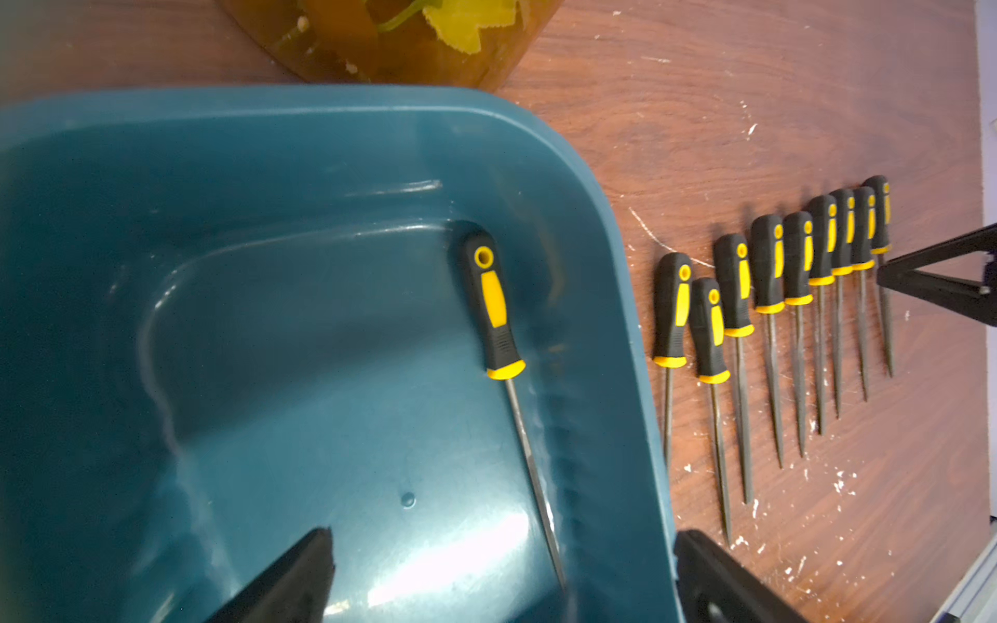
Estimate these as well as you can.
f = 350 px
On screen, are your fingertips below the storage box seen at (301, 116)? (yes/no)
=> Yes.
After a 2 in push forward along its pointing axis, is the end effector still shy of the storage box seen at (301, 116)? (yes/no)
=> no
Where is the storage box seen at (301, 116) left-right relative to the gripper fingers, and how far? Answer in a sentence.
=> The arm's lateral step to align the jaws with the storage box seen at (301, 116) is 4.4 cm left.
